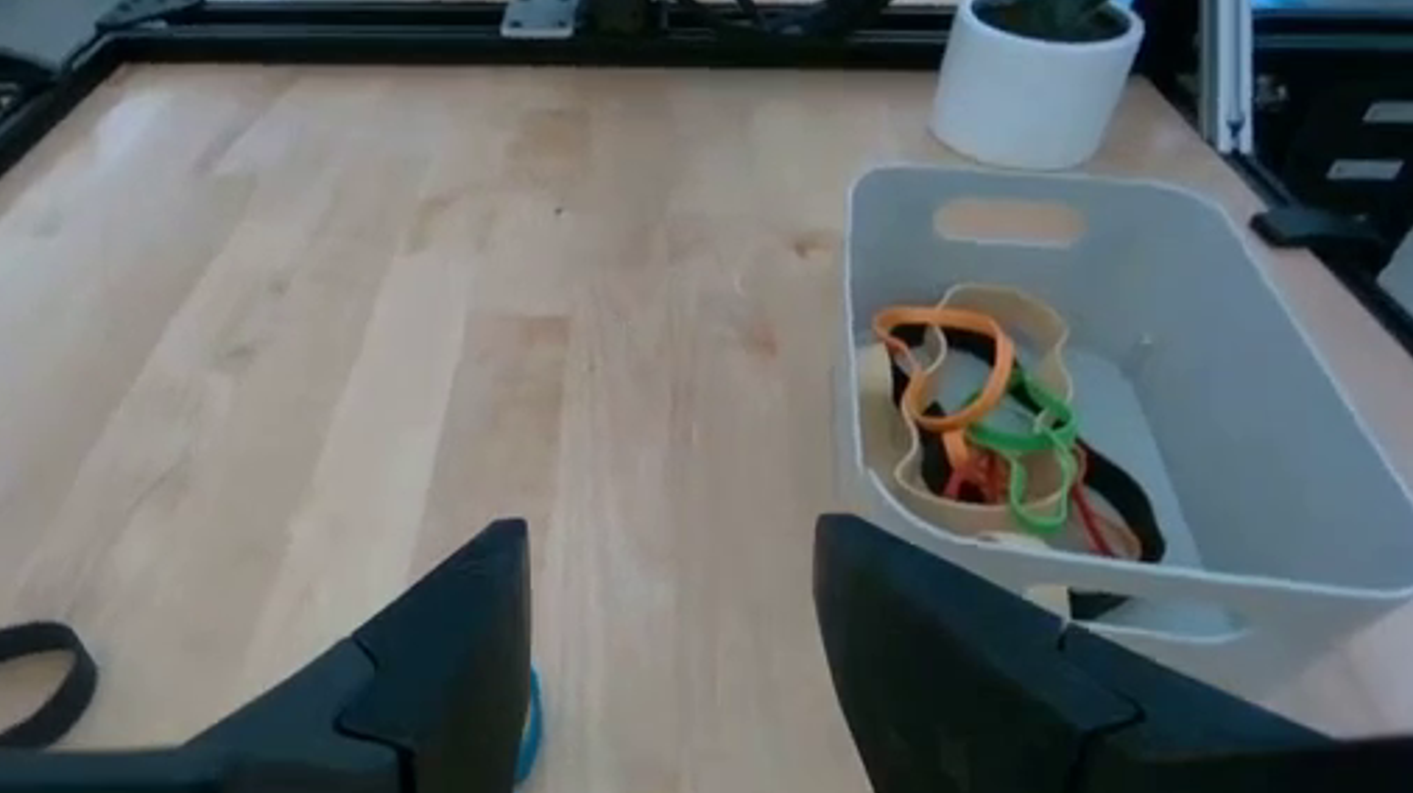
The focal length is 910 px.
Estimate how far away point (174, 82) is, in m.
0.61
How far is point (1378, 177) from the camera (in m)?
0.62
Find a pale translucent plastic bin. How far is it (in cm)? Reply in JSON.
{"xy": [1305, 548], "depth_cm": 26.0}
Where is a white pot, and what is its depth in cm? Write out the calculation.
Location: (1026, 87)
Edges: (945, 63), (1117, 97)
Size in the image = sqrt((1117 - 945)^2 + (97 - 63)^2) = 175 px
True size: about 9.3 cm
Depth = focal length * true size / size in the image = 910 * 9.3 / 175 = 48.4 cm
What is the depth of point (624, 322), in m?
0.41
